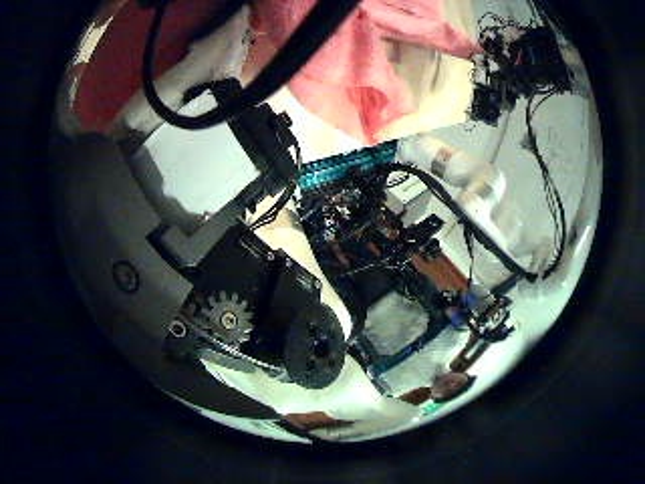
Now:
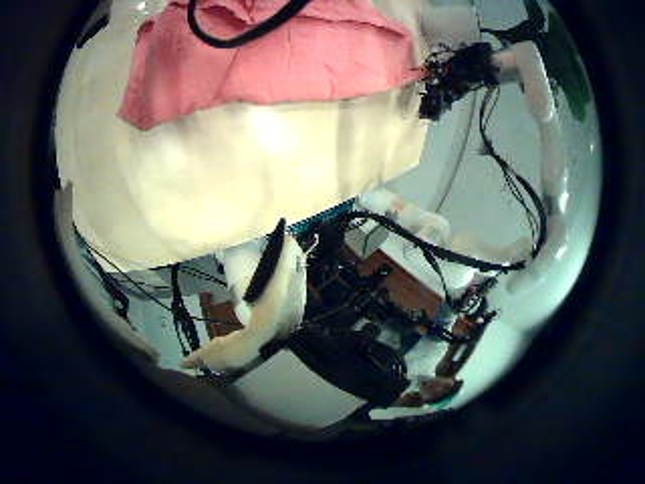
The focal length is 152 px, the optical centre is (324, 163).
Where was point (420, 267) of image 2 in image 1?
[454, 248]
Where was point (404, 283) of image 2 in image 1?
[435, 264]
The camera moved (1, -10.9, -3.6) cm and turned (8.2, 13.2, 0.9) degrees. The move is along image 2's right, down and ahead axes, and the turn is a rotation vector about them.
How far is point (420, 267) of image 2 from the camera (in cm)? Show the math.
Same point in image 1: (454, 248)
Lens distortion: too large to triangulate
Depth ≈ 115.8 cm
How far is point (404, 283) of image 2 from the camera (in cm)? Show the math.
Same point in image 1: (435, 264)
Lens distortion: too large to triangulate
Depth ≈ 112.8 cm
